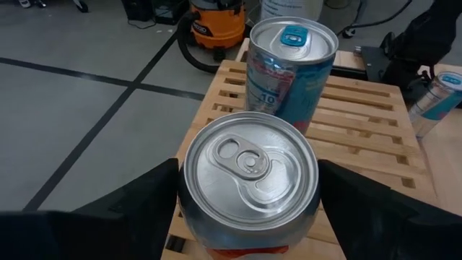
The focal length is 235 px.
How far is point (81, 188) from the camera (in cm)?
133.0
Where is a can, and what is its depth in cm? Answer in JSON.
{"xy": [249, 180], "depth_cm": 9.3}
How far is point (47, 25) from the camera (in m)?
2.634
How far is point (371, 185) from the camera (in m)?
0.079
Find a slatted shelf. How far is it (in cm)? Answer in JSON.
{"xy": [368, 136], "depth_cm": 26.4}
